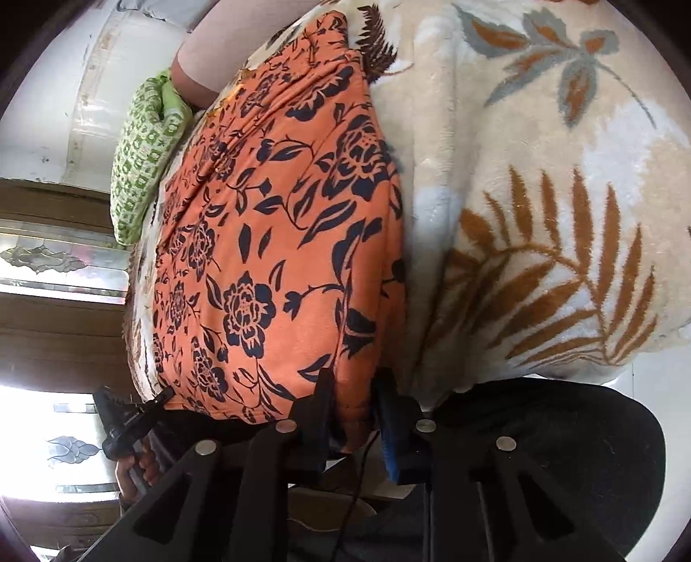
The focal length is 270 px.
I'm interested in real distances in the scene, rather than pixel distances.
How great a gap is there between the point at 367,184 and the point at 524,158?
87mm

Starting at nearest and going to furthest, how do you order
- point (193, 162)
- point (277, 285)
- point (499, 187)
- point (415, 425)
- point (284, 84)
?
point (415, 425), point (499, 187), point (277, 285), point (284, 84), point (193, 162)

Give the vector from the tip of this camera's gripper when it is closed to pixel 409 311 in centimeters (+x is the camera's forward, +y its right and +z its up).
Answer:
(1.0, 3.0, 3.2)

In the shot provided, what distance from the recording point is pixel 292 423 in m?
0.077

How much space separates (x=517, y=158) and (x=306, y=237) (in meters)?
0.127

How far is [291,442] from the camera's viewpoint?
0.071 m

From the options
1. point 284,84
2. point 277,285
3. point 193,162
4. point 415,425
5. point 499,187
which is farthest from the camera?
point 193,162

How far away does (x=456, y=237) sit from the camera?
126mm

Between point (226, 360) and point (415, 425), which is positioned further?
point (226, 360)

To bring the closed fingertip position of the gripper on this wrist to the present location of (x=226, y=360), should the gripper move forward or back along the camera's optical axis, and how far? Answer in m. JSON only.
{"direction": "forward", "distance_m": 0.060}

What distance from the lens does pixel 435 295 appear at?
13.6 cm

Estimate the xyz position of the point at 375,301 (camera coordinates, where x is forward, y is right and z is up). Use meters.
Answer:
(0.114, 0.010, 0.001)

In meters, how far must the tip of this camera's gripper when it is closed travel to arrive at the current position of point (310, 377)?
0.023

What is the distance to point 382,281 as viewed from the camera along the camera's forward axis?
0.393ft

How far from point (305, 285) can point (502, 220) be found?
0.360ft

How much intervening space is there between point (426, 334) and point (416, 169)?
0.293 ft

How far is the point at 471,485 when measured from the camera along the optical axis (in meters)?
0.050

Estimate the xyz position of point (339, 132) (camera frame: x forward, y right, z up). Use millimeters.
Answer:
(152, -8, 114)

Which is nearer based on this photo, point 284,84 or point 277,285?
point 277,285

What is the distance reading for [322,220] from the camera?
0.147 metres

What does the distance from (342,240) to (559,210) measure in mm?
113

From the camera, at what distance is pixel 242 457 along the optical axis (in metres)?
0.066

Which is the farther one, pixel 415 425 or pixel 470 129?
pixel 470 129

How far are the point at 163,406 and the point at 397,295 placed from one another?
415 mm

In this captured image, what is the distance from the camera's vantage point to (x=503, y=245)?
11.5 centimetres

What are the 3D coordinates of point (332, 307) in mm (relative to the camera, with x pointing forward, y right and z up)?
(130, -9, -2)

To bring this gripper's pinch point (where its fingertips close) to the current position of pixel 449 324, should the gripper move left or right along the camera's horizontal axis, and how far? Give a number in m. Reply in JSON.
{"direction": "right", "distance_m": 0.052}
